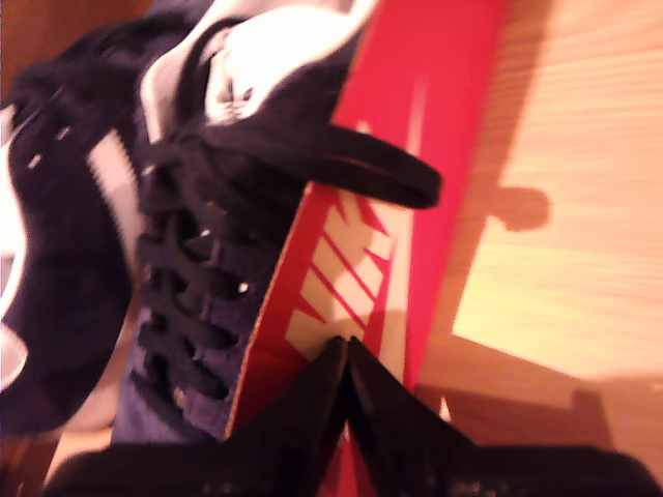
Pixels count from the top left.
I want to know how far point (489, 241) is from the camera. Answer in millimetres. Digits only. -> 179
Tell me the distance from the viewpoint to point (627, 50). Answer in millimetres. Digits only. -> 178
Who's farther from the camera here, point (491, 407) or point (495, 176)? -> point (495, 176)
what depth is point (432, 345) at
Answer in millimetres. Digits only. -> 177
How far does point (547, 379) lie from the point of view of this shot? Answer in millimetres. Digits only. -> 155
